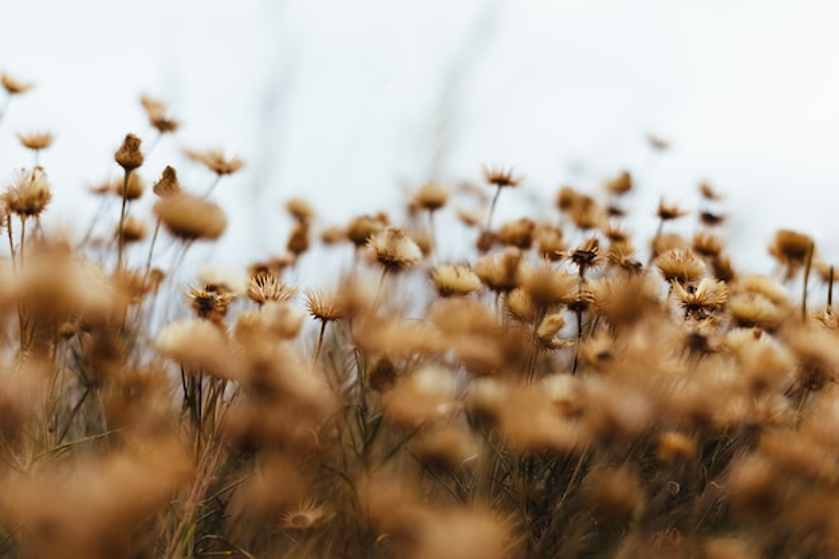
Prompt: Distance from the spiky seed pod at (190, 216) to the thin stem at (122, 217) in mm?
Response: 92 mm

